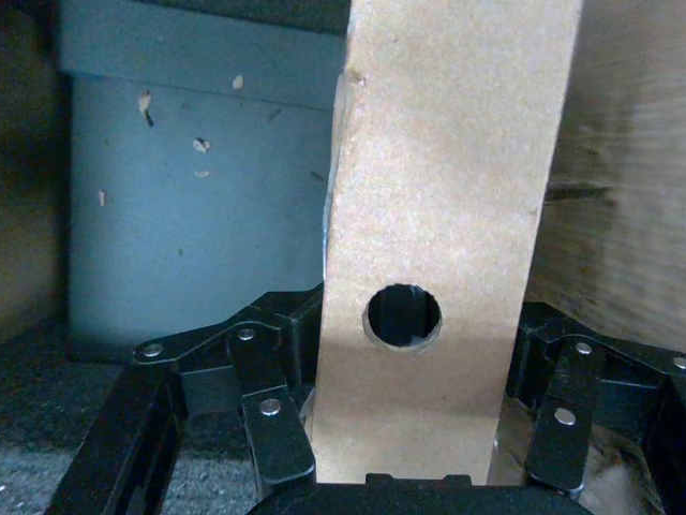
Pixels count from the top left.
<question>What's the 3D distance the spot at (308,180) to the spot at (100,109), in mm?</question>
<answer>126 millimeters</answer>
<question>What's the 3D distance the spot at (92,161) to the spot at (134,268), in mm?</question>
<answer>68 millimeters</answer>
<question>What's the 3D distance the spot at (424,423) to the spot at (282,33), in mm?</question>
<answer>217 millimeters</answer>
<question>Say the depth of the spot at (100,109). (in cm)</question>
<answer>28 centimeters</answer>
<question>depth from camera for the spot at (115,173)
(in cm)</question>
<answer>29 centimeters</answer>
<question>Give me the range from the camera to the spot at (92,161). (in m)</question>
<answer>0.28 meters</answer>
